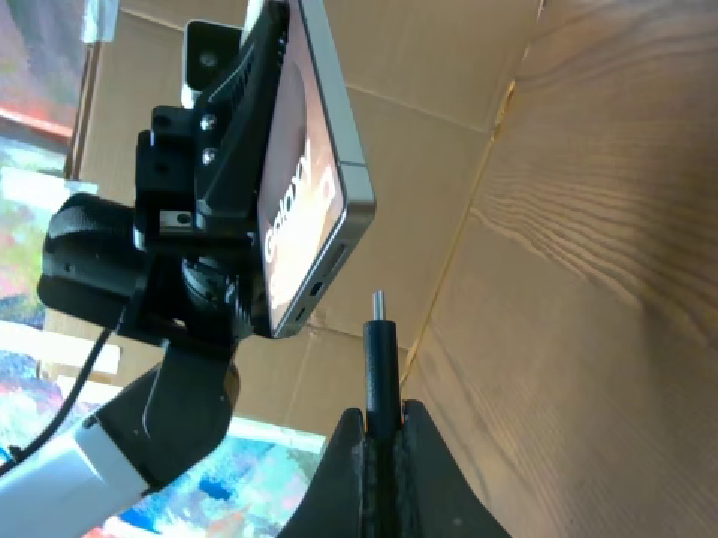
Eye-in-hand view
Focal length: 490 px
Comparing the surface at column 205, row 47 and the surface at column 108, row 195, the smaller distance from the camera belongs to the surface at column 205, row 47.
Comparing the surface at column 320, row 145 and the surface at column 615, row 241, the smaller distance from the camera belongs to the surface at column 320, row 145.
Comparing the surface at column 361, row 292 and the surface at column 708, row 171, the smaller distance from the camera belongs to the surface at column 708, row 171.
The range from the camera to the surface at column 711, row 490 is 26cm.
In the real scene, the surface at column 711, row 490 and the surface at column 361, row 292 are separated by 59cm, point to point.
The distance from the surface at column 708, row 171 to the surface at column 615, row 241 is 9cm.
